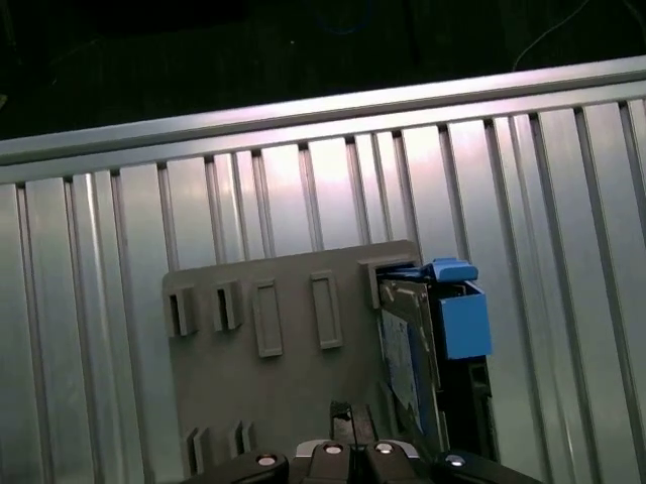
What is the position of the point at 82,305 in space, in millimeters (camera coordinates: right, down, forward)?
(-195, 47, 320)

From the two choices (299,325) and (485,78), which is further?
(485,78)

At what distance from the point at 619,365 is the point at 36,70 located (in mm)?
1415

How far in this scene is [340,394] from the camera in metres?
0.31

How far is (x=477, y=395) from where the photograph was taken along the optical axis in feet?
0.57

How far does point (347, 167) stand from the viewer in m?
0.33

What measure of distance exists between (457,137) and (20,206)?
0.37 meters

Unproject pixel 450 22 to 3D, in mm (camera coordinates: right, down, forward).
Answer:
(362, -639, 1125)

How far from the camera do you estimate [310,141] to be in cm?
33.3

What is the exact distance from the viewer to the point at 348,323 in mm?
316

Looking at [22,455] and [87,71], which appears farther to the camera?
[87,71]

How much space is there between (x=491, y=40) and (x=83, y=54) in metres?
1.14

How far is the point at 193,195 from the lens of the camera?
32.7 cm

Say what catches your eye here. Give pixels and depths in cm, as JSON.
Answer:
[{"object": "disk", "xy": [410, 368], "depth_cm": 22.1}]

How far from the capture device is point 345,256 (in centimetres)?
32.0

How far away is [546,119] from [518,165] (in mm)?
46

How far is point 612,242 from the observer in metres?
0.33

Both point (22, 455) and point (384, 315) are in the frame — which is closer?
point (384, 315)
